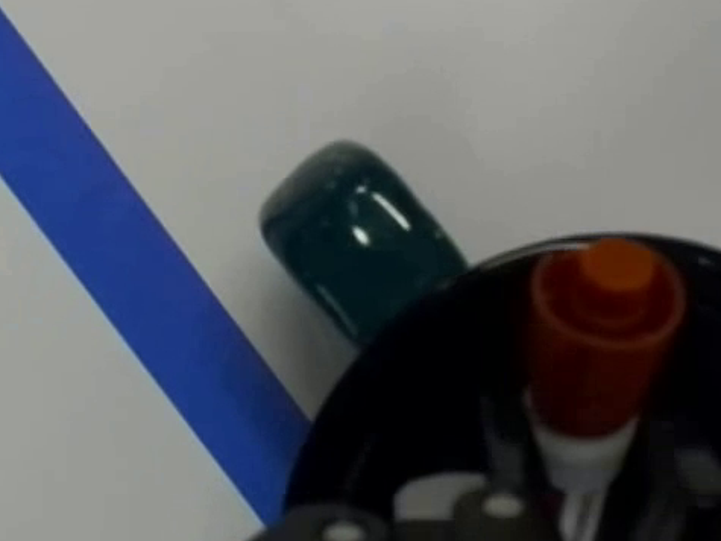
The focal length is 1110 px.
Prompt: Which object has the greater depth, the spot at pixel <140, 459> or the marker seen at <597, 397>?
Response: The spot at pixel <140, 459>.

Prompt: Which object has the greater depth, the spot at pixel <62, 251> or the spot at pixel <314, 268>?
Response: The spot at pixel <62, 251>.

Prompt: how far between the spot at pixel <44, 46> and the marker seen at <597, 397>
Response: Approx. 17.3 cm.

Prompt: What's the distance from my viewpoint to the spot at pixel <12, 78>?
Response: Approx. 26.7 cm.

